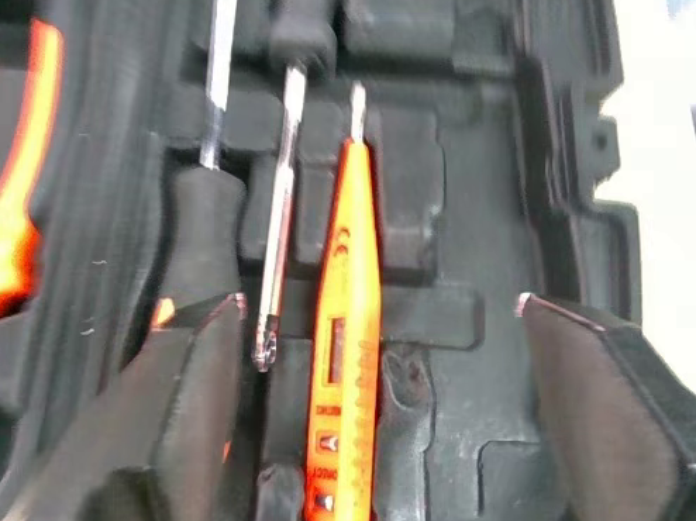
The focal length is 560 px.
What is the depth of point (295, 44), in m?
0.167
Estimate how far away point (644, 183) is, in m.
0.189
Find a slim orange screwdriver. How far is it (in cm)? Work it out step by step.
Pixel: (348, 311)
Opposite edges: (317, 308), (379, 312)
Span in pixels = √((379 − 317)² + (312 − 308)²) = 62 px
Physical span ≈ 1.7 cm
Distance = focal length × physical span ÷ span in pixels = 560 × 1.7 ÷ 62 = 15.4 cm
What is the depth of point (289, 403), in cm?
14.7
